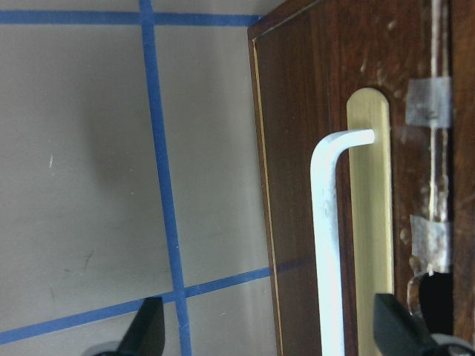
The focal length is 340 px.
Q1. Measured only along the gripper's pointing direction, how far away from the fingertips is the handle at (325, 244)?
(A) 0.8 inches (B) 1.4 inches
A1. A

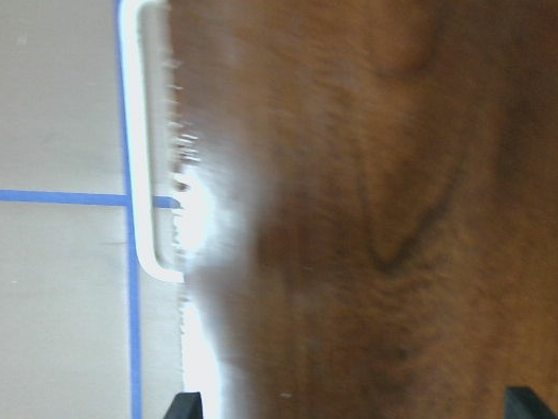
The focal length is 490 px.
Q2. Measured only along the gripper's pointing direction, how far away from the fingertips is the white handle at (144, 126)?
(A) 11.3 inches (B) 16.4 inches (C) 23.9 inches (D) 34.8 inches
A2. A

